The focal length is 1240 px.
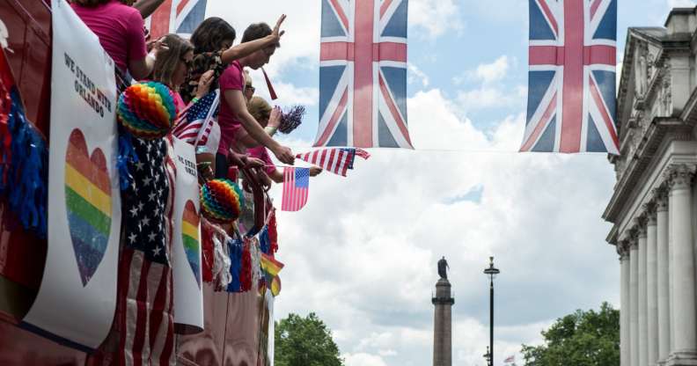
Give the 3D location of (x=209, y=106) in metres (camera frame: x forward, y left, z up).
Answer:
(7.80, 0.87, 0.49)

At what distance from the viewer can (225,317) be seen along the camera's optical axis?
7988 millimetres

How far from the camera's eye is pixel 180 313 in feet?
21.2

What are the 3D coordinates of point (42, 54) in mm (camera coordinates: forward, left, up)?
(4738, 1170, 490)

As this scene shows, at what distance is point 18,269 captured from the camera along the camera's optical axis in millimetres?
4332

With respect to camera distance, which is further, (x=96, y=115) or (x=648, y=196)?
(x=648, y=196)

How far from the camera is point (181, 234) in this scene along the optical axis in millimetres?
6645

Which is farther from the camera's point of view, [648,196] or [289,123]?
[648,196]

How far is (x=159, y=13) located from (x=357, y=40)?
3.05 meters

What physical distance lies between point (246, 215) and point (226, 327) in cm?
124

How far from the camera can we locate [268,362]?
33.7 feet

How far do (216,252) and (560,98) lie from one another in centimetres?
948

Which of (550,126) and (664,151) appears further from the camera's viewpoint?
(664,151)

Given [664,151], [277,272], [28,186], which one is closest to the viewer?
[28,186]

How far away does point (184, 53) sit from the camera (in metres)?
7.57

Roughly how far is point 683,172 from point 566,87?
42.0m

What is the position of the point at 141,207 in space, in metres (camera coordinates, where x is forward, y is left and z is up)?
(5.80, 0.97, -0.11)

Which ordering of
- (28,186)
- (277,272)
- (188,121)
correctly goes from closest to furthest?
(28,186) < (188,121) < (277,272)

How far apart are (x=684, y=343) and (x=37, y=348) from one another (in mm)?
52645

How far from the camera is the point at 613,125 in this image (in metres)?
16.1

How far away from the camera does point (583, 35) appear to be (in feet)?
53.8

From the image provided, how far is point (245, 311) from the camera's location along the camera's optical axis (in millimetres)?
8555

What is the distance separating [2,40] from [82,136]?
71 cm
